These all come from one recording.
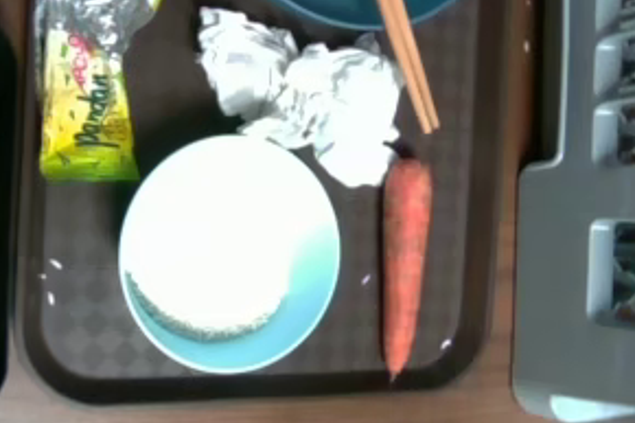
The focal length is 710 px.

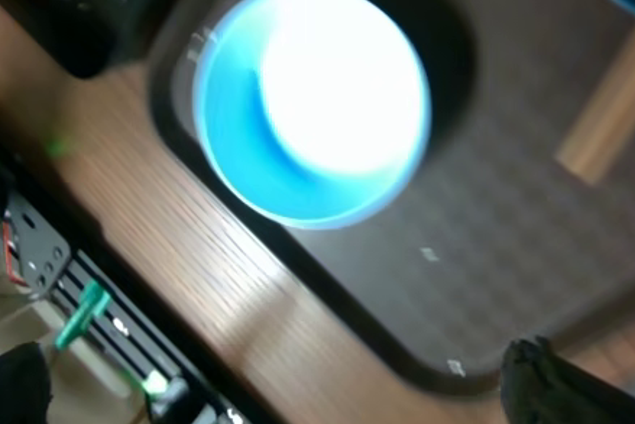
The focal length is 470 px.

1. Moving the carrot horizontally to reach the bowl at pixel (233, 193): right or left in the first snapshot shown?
left
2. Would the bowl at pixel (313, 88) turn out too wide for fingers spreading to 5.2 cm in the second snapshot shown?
Yes
